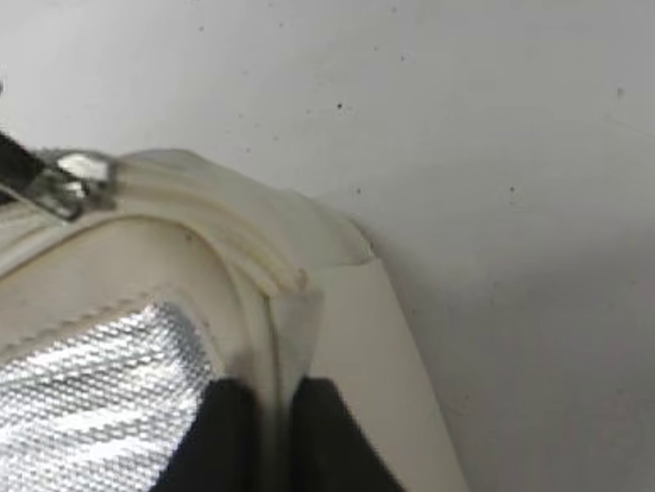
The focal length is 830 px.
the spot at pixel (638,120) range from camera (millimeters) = 220
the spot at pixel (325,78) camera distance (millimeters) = 239
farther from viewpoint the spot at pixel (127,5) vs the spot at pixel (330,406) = spot at pixel (127,5)
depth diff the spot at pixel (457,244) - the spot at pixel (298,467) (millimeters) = 133
